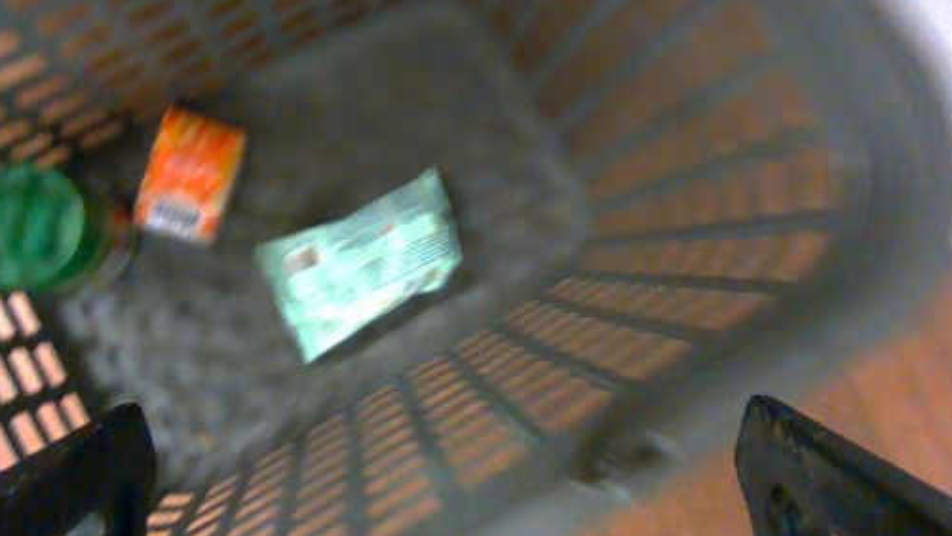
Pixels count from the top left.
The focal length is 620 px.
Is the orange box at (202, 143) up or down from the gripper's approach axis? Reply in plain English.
It's down.
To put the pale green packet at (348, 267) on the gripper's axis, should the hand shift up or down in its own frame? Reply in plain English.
You'd move down.
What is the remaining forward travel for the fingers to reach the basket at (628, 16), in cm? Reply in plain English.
Roughly 25.2 cm ahead of the tips.
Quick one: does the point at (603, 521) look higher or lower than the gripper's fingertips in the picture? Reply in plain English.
In the picture, the point at (603, 521) appears lower than the gripper's fingertips.
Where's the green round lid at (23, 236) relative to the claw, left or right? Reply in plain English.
That's left.
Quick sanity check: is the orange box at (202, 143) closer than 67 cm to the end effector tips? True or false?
true
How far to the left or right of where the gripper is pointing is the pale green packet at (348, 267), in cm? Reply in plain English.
Close to 6.5 cm left.
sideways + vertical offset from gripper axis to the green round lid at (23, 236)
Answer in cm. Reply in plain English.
Shift 22.7 cm left and 8.0 cm down.
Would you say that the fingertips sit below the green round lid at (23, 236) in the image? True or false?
True.
